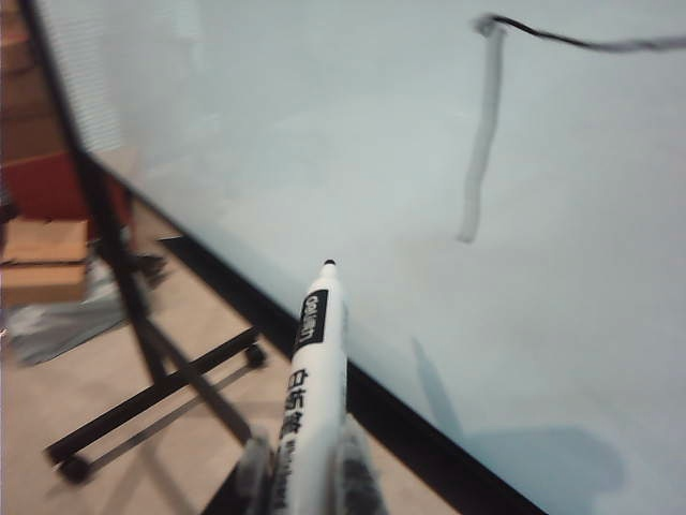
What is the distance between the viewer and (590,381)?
0.789ft

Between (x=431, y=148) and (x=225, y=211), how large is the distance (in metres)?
0.292

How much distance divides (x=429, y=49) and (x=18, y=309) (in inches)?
60.15

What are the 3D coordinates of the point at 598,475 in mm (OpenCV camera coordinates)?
(133, 117, 261)

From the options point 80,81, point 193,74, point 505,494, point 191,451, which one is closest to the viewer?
point 505,494

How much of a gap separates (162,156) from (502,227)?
446mm

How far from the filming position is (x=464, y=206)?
25.9 centimetres

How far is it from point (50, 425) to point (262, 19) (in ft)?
4.187

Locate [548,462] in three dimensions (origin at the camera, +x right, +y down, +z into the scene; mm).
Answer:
(116, 121, 287)

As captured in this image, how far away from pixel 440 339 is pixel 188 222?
1.260 feet

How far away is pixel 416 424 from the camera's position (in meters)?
0.380

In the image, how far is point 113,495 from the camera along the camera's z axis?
1071 mm

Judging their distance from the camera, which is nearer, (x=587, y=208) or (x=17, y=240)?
(x=587, y=208)

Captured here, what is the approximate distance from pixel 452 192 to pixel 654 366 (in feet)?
0.402

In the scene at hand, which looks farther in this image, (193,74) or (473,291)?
(193,74)

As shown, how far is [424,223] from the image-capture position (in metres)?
0.288

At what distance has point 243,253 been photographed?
0.505 metres

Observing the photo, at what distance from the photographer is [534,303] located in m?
0.248

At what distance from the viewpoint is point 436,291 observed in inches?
11.98

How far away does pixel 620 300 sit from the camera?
212mm

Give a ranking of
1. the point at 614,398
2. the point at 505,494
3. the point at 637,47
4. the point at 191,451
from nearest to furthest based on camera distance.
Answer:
the point at 637,47, the point at 614,398, the point at 505,494, the point at 191,451

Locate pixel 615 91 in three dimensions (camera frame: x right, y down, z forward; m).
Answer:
(0.098, -0.060, 0.181)
